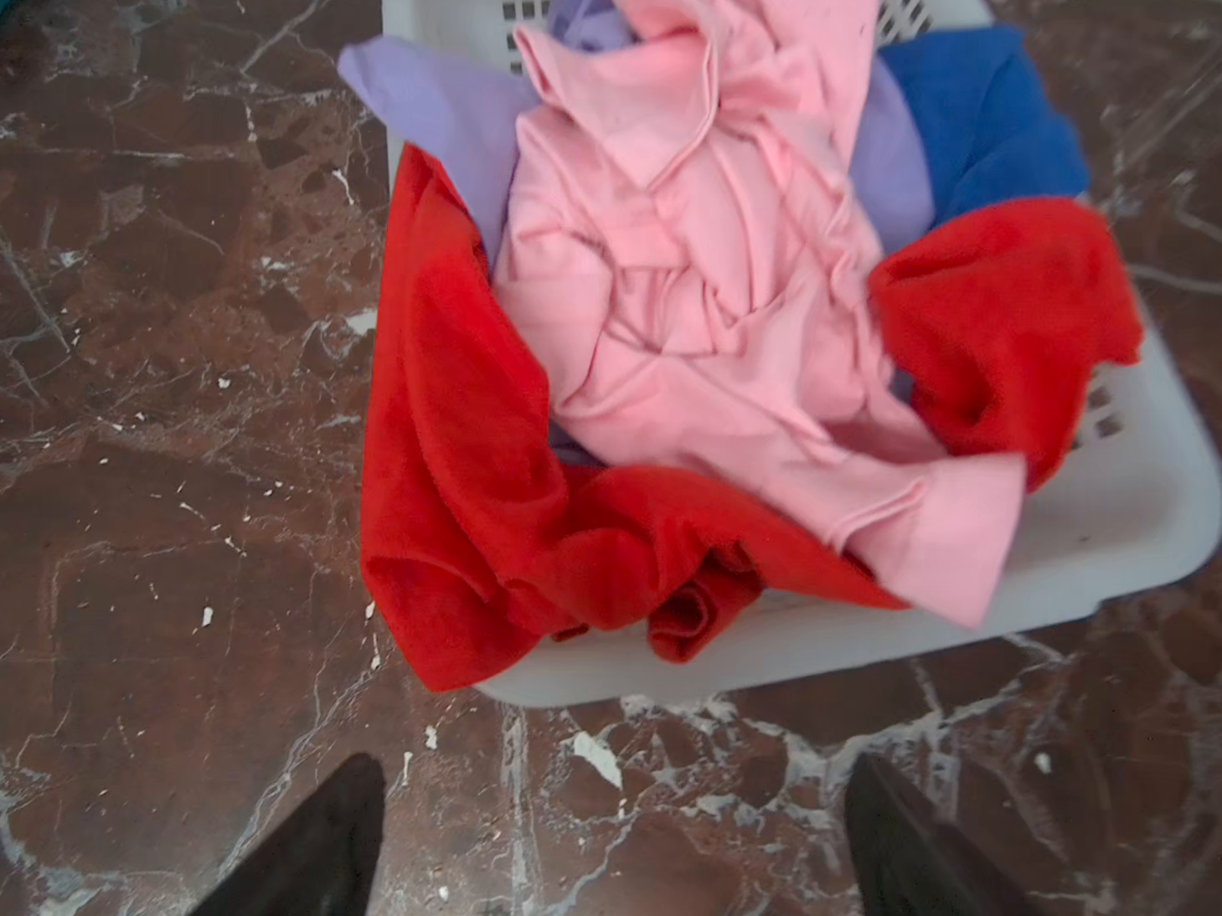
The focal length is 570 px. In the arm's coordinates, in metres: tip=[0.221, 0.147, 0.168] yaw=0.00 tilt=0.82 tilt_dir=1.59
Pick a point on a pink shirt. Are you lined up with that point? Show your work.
Pink shirt: pixel (693, 250)
Spot straight below the gripper: (612, 717)
Gap right in the image: about 0.032 m
Gap up in the image: about 0.153 m
Image right, in the arm's axes = (cos(yaw), sin(yaw)) = (cos(0.00), sin(0.00)) = (1.000, 0.000)
Image up, in the arm's axes = (-sin(yaw), cos(yaw)) = (0.000, 1.000)
Move = gap right * image right + gap up * image up = 0.032 * (1.000, 0.000) + 0.153 * (0.000, 1.000) = (0.032, 0.153) m
Goal = tip + move = (0.221, 0.147) + (0.032, 0.153) = (0.253, 0.300) m
Length of the move = sqrt(0.032^2 + 0.153^2) = 0.156 m
Lined up (within 0.02 m)? 0.156 >= 0.02, so no
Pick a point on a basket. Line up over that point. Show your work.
Basket: pixel (1123, 526)
Spot straight below the gripper: (612, 717)
Gap right in the image: about 0.171 m
Gap up in the image: about 0.058 m
Image right, in the arm's axes = (cos(yaw), sin(yaw)) = (cos(0.00), sin(0.00)) = (1.000, 0.000)
Image up, in the arm's axes = (-sin(yaw), cos(yaw)) = (0.000, 1.000)
Move = gap right * image right + gap up * image up = 0.171 * (1.000, 0.000) + 0.058 * (0.000, 1.000) = (0.171, 0.058) m
Goal = tip + move = (0.221, 0.147) + (0.171, 0.058) = (0.392, 0.205) m
Length of the move = sqrt(0.171^2 + 0.058^2) = 0.181 m
Lined up already (within 0.02 m)? 0.181 >= 0.02, so no
